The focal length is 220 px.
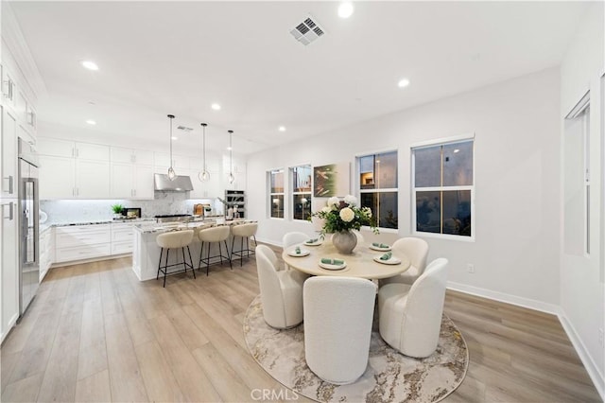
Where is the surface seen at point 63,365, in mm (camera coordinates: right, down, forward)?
(-1947, 1338, 1821)

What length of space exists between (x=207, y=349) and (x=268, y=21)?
9.76 feet

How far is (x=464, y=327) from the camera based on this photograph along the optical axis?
2.34m

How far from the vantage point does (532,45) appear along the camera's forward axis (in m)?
2.23

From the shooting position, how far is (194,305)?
9.39ft

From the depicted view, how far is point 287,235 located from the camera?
3264 millimetres

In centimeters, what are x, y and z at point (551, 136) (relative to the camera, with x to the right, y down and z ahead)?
(289, -75, 259)

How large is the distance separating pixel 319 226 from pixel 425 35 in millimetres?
3334

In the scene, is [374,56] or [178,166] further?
[178,166]

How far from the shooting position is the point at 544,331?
2264 mm

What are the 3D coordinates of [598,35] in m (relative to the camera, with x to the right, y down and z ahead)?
(2.25, -1.26, 1.70)

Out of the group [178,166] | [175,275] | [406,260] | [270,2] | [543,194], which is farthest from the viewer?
[178,166]

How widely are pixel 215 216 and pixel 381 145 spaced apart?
469 cm

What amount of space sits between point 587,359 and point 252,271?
4.01 metres

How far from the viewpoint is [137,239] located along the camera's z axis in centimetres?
396

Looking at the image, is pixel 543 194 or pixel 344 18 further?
pixel 543 194

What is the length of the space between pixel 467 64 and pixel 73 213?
7667 mm

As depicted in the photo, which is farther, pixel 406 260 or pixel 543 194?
pixel 543 194

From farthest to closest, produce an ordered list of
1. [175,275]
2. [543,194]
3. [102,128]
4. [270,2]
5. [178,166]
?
1. [178,166]
2. [102,128]
3. [175,275]
4. [543,194]
5. [270,2]

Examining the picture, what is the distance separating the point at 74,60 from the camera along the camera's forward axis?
8.05ft

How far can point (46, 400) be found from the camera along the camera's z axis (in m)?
1.51

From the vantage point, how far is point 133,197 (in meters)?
5.49

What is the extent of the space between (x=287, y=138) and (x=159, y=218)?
3.94 metres
